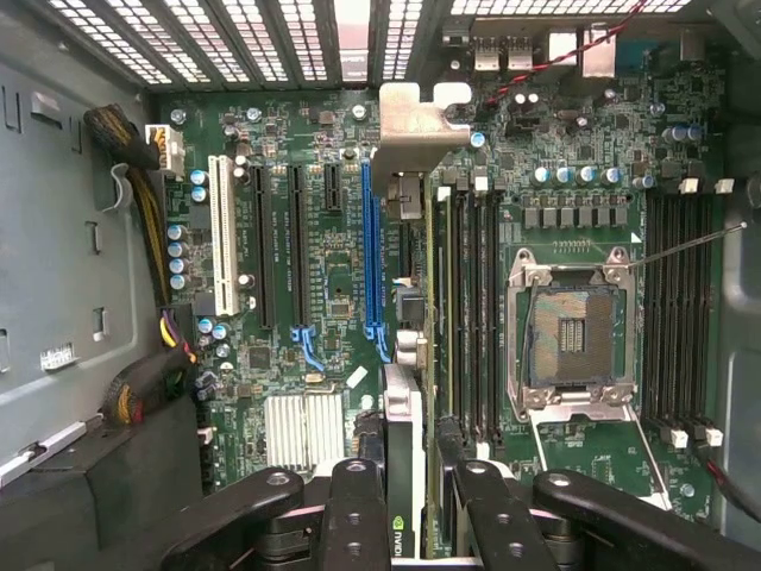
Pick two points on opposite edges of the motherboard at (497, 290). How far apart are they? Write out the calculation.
Physical size ≈ 31.6 cm
Edges: (173, 293), (717, 288)
Size in pixels = √((717 - 173)² + (293 - 288)²) = 544 px
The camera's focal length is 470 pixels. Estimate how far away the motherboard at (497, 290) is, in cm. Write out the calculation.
Depth = focal length × physical size / size in pixels = 470 × 31.6 / 544 = 27.3 cm
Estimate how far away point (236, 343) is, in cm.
26.8
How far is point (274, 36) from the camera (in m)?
0.195
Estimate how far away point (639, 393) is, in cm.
27.7
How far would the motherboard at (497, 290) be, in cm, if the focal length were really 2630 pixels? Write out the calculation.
Depth = focal length × physical size / size in pixels = 2630 × 31.6 / 544 = 152.8 cm
